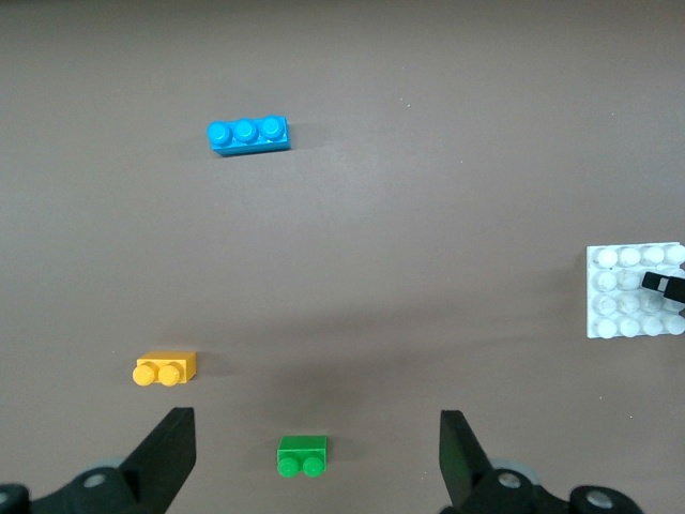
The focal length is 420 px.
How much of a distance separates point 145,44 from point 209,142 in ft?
0.486

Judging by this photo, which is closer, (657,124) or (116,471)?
(116,471)

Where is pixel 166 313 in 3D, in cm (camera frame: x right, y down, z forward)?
(-24.1, 6.9, 55.5)

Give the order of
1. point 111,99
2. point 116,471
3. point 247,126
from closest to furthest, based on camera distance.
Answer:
point 116,471 < point 247,126 < point 111,99

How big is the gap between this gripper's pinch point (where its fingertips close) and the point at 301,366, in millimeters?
412

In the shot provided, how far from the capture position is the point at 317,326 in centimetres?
56.1

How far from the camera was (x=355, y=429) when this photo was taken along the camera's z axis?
574 millimetres

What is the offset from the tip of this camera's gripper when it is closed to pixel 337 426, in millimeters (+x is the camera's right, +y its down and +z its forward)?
(-1, 166, 408)

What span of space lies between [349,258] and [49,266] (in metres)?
0.398

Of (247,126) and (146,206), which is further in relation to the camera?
(146,206)

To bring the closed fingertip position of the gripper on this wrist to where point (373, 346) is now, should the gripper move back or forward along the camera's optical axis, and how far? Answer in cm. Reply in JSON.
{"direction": "forward", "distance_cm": 40.1}

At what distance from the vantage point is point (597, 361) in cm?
57.8

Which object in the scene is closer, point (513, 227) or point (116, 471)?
point (116, 471)

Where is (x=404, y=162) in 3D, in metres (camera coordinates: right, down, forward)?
(0.077, -0.131, 0.549)

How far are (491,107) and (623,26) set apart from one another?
0.203 metres

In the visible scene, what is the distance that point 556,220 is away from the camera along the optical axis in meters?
0.561

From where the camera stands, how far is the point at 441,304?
564 millimetres

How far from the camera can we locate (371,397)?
571 millimetres

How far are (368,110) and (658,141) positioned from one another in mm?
396

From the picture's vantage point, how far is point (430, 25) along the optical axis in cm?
53.7

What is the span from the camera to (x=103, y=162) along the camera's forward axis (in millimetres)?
538

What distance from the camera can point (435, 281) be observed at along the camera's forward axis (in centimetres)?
56.1

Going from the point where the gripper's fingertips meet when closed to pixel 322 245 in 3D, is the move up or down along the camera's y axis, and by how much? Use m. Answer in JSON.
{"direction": "up", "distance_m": 0.083}

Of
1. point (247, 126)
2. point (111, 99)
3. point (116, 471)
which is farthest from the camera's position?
point (111, 99)

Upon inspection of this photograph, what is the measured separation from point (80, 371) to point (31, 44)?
42.7cm

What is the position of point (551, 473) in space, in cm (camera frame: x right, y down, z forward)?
(29.4, 30.3, 58.8)

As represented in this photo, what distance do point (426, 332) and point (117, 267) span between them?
0.424 meters
